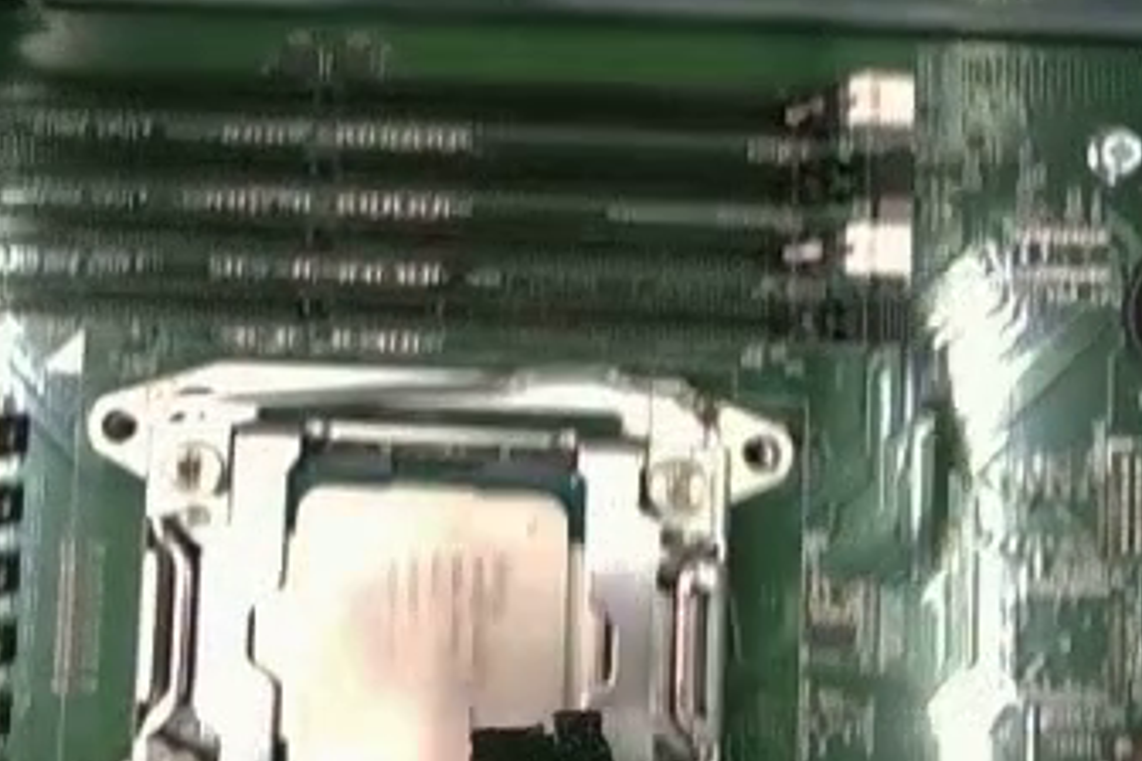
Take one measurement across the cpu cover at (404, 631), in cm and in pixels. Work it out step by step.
Real size ≈ 8.2 cm
Edges: (141, 621), (722, 644)
Size in the image = √((722 − 141)² + (644 − 621)²) = 581 px
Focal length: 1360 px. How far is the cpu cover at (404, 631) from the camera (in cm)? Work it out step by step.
Depth = focal length × real size ÷ size in the image = 1360 × 8.2 ÷ 581 = 19.2 cm
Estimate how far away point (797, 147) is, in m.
0.20
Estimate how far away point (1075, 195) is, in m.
0.20
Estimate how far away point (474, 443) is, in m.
0.19
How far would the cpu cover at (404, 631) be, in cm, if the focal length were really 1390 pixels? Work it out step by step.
Depth = focal length × real size ÷ size in the image = 1390 × 8.2 ÷ 581 = 19.6 cm
